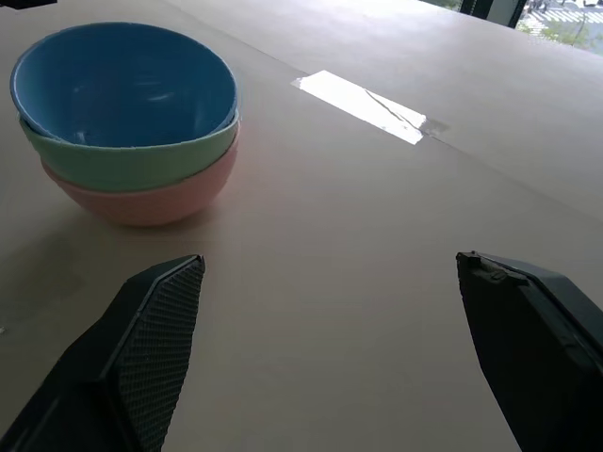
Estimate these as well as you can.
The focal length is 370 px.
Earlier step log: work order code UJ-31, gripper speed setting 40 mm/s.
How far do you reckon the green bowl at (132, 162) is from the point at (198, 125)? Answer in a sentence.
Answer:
The point at (198, 125) lies at a distance from the green bowl at (132, 162) of about 98 millimeters.
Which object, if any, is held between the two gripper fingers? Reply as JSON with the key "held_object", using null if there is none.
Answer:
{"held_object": null}
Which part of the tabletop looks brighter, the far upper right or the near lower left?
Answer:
The far upper right of the tabletop looks brighter.
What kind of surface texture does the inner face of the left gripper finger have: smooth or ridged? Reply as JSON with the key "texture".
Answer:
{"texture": "ridged"}
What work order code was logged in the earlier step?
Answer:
UJ-31
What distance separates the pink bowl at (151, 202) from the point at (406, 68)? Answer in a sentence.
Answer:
The distance from the pink bowl at (151, 202) to the point at (406, 68) is 418 millimeters.
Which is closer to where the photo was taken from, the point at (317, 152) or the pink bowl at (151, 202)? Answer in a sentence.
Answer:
Between the point at (317, 152) and the pink bowl at (151, 202), the one more in the foreground is the pink bowl at (151, 202).
